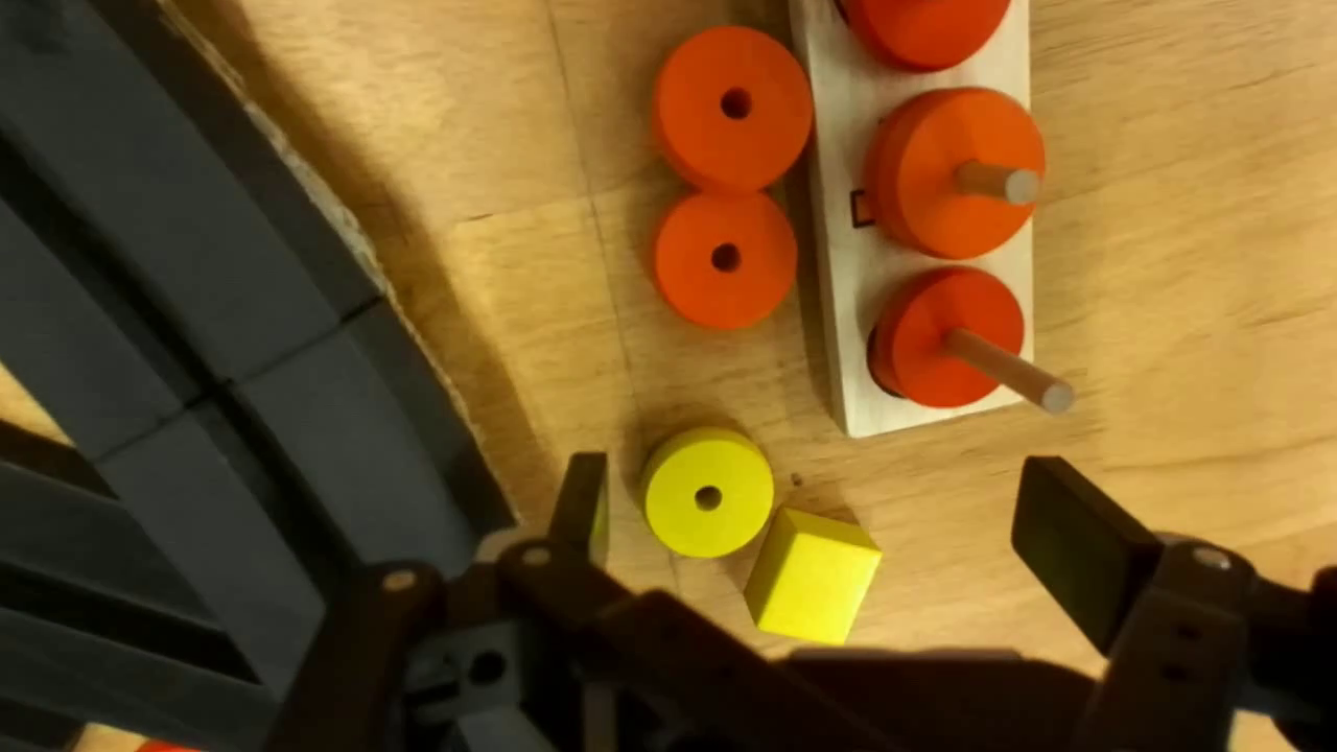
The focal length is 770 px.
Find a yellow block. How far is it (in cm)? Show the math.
Location: (819, 557)
Edges: (786, 635), (834, 520)
Size in the image = √((834 − 786)² + (635 − 520)²) = 125 px
Real size ≈ 3.6 cm
Depth = focal length × real size / size in the image = 770 × 3.6 / 125 = 22.2 cm
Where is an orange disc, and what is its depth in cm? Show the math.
Location: (731, 87)
Edges: (654, 103), (811, 116)
Size in the image = √((811 − 654)² + (116 − 103)²) = 158 px
Real size ≈ 3.6 cm
Depth = focal length × real size / size in the image = 770 × 3.6 / 158 = 17.5 cm
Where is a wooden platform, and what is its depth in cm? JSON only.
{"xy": [861, 90], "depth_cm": 17.9}
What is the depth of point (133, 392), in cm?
14.0
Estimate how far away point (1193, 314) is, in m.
0.224
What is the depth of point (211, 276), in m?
0.139
